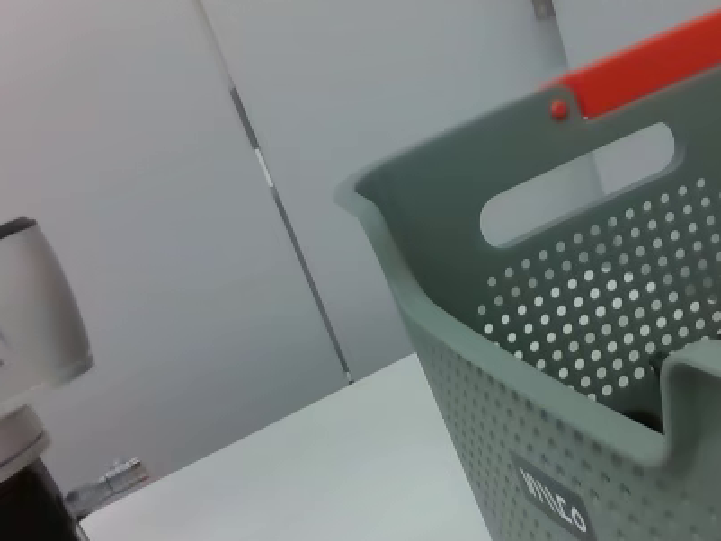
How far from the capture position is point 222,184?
800 millimetres

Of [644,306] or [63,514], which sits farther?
[644,306]

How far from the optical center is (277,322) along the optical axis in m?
0.833

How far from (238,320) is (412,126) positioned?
0.195 metres

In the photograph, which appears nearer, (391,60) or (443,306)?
(443,306)

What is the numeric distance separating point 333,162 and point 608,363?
32.7 cm

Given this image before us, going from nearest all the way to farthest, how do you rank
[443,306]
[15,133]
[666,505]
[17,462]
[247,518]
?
[666,505], [17,462], [443,306], [247,518], [15,133]

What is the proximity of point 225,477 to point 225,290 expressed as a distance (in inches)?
6.43

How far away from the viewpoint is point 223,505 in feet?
2.202

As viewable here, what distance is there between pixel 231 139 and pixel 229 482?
248mm

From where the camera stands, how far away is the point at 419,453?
64.2 centimetres

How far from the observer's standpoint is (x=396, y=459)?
645 mm

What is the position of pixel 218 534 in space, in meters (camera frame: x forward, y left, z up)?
(0.639, 0.083, -0.155)

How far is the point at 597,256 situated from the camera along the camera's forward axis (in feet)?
1.757

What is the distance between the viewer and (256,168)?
0.802 metres

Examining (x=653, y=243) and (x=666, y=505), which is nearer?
(x=666, y=505)

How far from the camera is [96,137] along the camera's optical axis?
775 mm

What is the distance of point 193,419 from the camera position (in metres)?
0.837

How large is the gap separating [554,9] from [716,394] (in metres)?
0.606

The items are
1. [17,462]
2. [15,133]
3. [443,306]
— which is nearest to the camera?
[17,462]

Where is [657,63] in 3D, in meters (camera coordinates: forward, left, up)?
(0.527, -0.144, 0.100)

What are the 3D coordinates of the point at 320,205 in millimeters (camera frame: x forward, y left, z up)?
(818, 29, 48)
